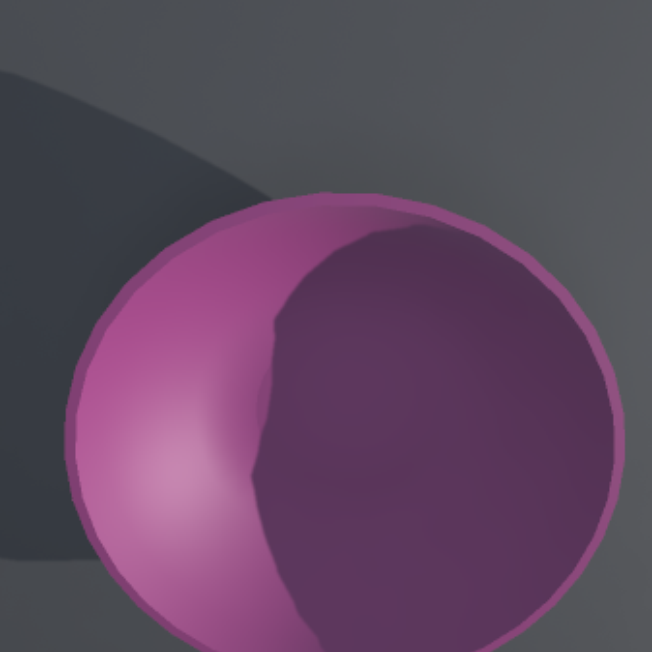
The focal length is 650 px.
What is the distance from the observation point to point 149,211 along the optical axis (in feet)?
0.707

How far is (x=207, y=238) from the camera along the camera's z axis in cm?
16.9

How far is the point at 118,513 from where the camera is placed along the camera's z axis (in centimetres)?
20.5

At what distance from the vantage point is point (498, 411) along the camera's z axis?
21.8 centimetres

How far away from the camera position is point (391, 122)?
0.666 feet

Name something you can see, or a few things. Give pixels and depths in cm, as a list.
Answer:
- bowl [345, 440]: 23.1 cm

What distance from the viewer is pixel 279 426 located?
231mm

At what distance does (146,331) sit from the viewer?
0.193 metres

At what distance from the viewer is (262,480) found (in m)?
0.236

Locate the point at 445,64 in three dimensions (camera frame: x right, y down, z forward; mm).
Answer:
(36, -76, 197)

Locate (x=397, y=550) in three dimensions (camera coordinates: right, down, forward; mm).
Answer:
(26, 83, 233)
